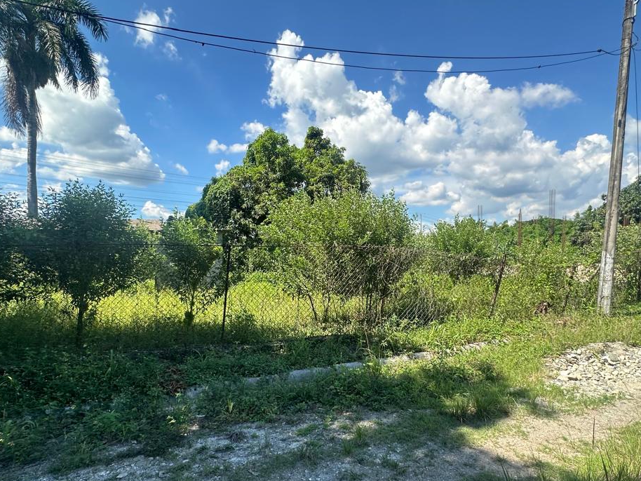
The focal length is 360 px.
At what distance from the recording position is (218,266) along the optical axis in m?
6.89

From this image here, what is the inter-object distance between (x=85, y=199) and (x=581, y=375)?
7296 millimetres

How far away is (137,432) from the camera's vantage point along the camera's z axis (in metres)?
3.03

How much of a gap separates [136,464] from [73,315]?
3658 millimetres

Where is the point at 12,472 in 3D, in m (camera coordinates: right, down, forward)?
(-2.23, 1.69, 2.45)

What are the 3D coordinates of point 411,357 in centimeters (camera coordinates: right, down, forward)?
(143, 188, 559)

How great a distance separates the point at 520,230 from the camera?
23788 mm

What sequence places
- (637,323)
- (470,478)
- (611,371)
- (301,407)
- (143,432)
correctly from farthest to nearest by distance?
(637,323) > (611,371) > (301,407) > (143,432) > (470,478)

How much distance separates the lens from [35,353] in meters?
4.26

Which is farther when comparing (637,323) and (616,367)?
(637,323)

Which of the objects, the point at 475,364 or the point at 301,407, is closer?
the point at 301,407

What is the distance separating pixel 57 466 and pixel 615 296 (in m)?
12.3

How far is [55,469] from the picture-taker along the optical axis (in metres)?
2.48

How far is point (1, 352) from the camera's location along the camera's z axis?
14.2 ft

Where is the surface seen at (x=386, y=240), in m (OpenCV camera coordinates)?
(1.36, 0.04, 7.63)

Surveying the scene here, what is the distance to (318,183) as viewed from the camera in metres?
19.7

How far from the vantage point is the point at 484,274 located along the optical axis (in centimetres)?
908

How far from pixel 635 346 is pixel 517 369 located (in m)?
2.89

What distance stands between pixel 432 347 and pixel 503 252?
5001 mm

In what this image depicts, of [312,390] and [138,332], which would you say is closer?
[312,390]

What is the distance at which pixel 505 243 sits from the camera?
441 inches

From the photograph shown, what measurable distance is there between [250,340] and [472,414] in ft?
12.0

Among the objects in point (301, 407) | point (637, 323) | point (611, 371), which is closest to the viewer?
point (301, 407)
